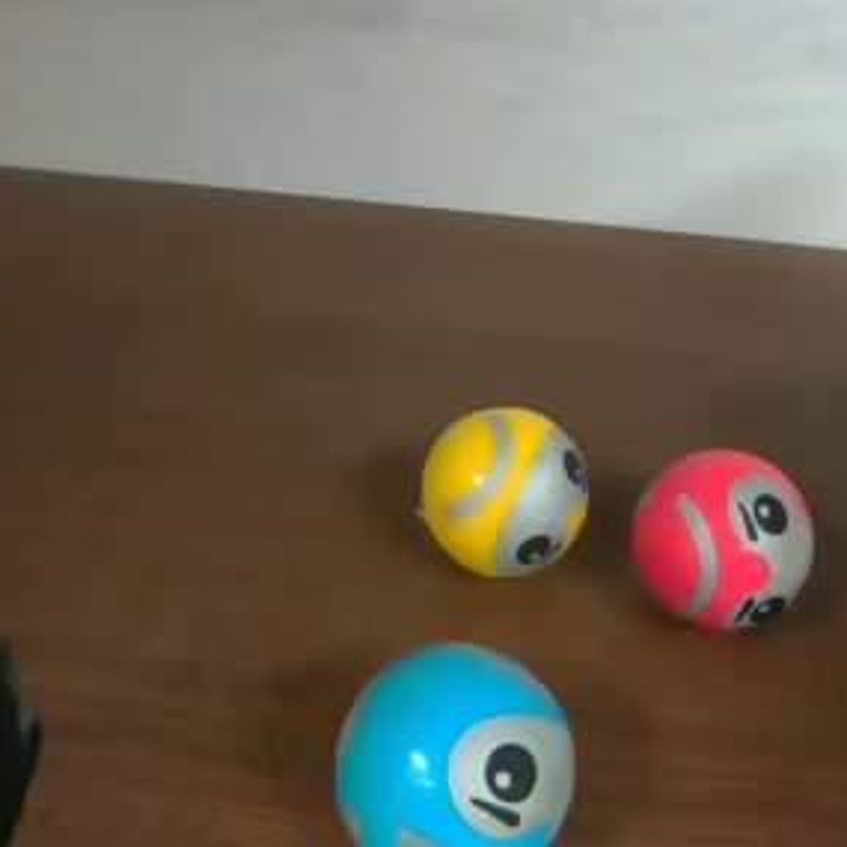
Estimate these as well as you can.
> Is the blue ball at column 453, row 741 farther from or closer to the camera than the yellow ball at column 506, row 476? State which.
closer
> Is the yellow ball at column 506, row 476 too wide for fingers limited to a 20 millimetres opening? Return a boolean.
true
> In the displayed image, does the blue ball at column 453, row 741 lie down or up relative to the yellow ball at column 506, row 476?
down
